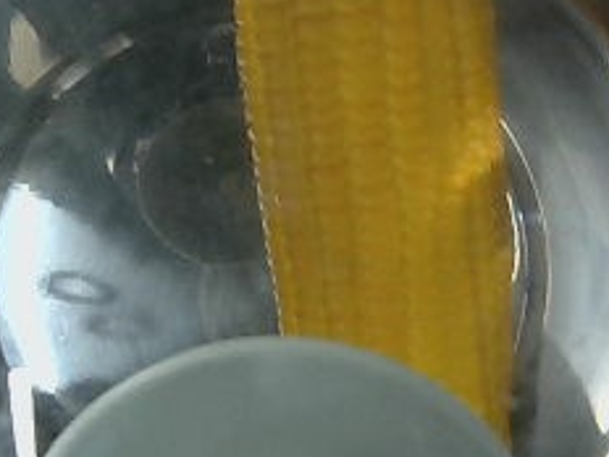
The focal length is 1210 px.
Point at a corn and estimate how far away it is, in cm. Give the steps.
Pixel: (366, 27)
Opposite edges: (255, 163), (498, 142)
Apparent size = √((498 − 255)² + (163 − 142)²) = 244 px
Real size ≈ 4.7 cm
Depth = focal length × real size ÷ apparent size = 1210 × 4.7 ÷ 244 = 23.3 cm
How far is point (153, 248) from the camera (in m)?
0.29
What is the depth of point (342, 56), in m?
0.22
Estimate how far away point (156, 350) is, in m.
0.29
